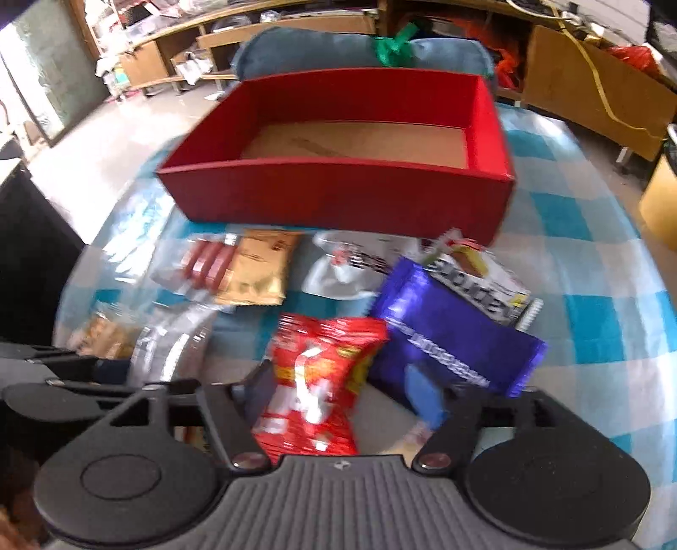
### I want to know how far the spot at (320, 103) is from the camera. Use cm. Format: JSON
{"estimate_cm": 31.7}

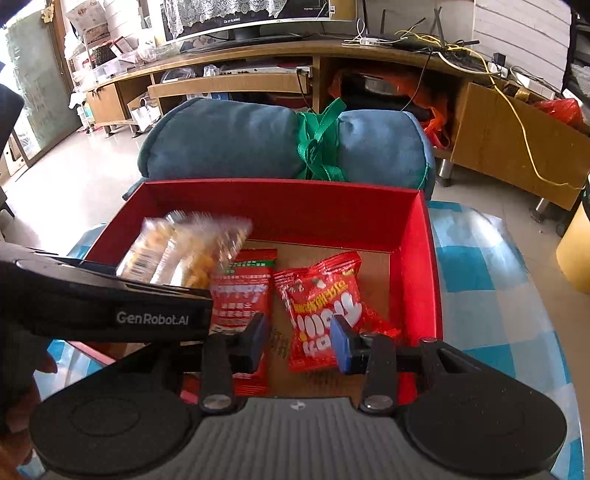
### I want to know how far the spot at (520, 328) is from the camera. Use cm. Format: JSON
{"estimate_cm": 18.1}

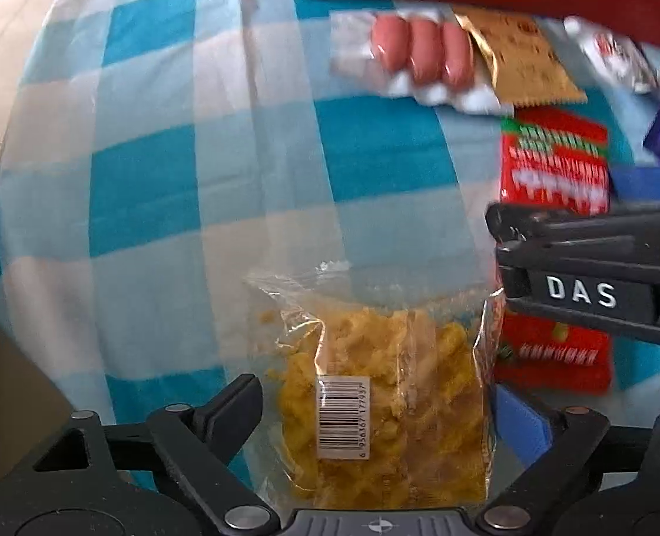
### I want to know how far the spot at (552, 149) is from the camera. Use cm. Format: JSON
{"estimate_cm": 18.1}

